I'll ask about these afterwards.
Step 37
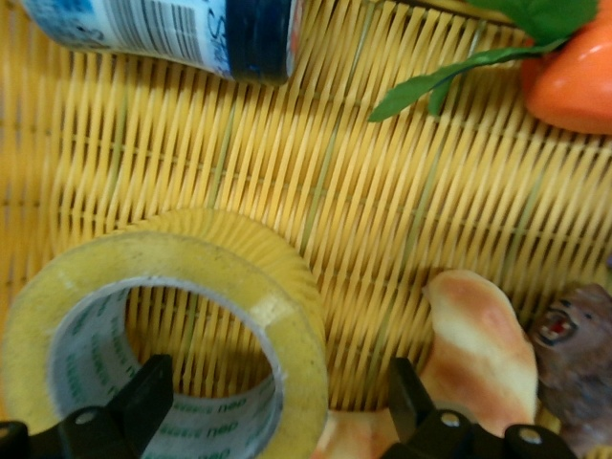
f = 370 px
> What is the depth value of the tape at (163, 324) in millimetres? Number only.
175
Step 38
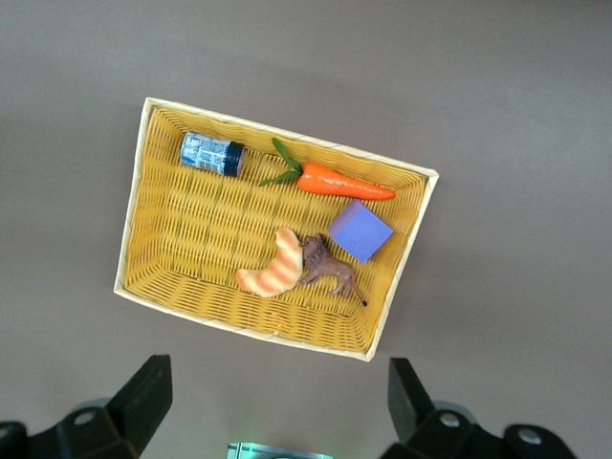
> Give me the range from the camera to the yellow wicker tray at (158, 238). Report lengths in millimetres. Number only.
560
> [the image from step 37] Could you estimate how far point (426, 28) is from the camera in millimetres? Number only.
143
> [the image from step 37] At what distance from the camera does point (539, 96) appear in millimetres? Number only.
123
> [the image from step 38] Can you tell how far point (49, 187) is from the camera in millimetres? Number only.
550
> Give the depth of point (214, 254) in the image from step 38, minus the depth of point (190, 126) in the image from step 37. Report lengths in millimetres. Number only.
416
